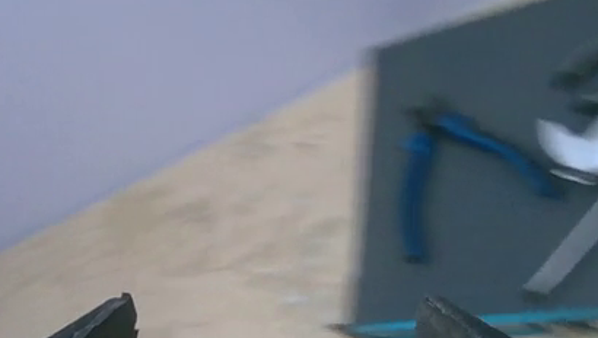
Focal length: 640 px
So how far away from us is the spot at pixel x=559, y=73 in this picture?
50.1 centimetres.

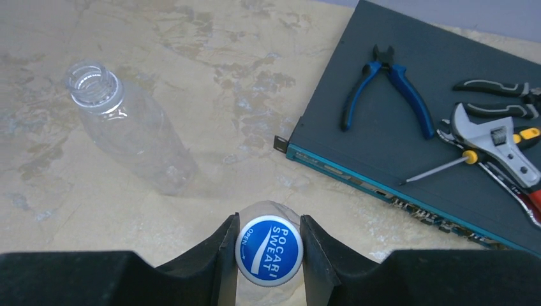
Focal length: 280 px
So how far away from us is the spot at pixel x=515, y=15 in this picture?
45.4 centimetres.

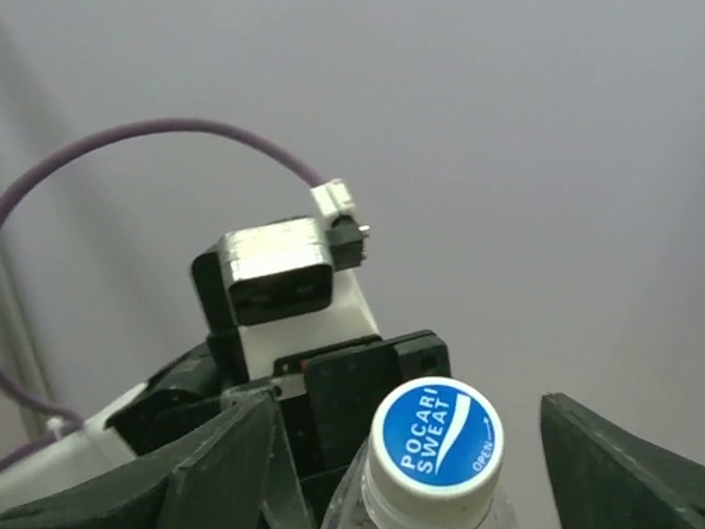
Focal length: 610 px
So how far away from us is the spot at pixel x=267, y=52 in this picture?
61.4 centimetres.

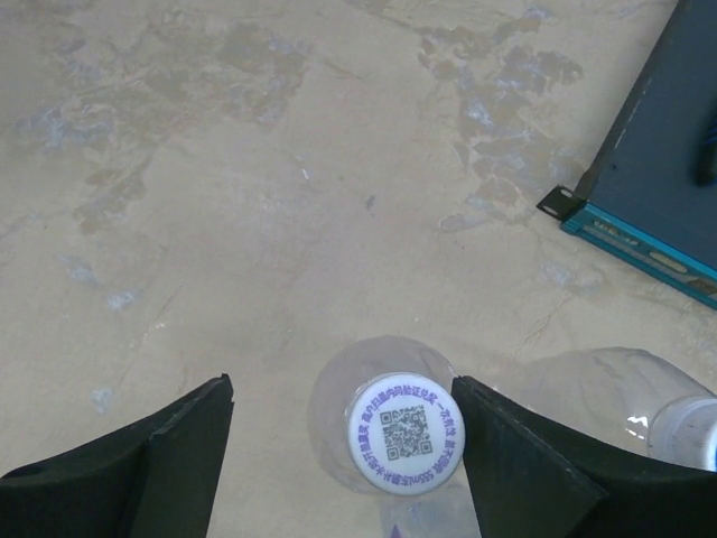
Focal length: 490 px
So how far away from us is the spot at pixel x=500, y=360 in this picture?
33.1 centimetres.

